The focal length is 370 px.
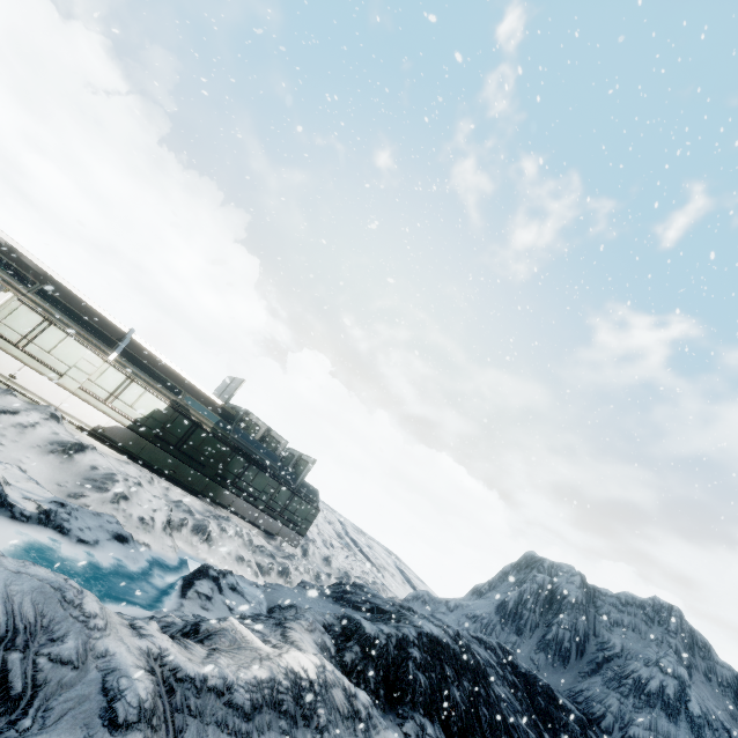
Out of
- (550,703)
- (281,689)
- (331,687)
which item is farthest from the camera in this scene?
(550,703)

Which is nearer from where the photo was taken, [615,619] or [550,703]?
[550,703]

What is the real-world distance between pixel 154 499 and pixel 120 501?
1.60 meters

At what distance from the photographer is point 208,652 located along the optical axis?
4833 mm

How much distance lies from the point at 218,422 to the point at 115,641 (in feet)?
55.8

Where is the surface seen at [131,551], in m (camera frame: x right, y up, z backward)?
(-6.48, -4.98, -10.08)

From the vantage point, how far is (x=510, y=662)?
61.7ft

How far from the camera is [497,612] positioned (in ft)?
90.9

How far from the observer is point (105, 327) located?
1766 centimetres

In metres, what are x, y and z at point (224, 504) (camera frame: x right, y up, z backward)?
(-7.55, -7.15, -19.38)

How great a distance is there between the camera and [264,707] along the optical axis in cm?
448

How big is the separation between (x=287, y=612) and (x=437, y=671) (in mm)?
4990

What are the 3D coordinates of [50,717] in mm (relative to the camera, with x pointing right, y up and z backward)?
(-2417, -2649, -2801)

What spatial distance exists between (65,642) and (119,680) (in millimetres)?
600

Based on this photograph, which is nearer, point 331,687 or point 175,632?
point 175,632

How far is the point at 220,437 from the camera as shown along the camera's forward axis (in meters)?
19.4

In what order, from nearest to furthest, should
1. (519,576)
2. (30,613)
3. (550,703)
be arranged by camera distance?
1. (30,613)
2. (550,703)
3. (519,576)

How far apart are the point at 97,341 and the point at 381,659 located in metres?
16.4

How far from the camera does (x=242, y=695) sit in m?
4.26

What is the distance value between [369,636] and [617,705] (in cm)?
1885

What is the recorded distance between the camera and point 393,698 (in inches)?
377

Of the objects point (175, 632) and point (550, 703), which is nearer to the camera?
point (175, 632)

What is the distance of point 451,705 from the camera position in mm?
10578
